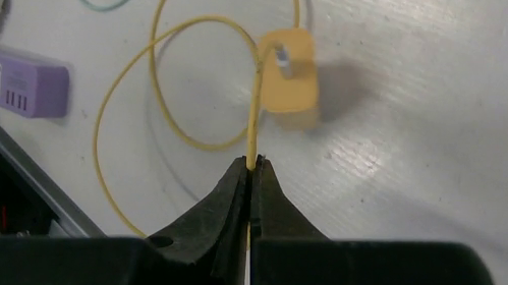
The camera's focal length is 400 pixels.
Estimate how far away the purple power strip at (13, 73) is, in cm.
37.8
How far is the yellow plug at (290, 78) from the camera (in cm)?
18.5
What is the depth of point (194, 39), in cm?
28.9
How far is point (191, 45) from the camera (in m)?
0.29
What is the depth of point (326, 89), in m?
0.24
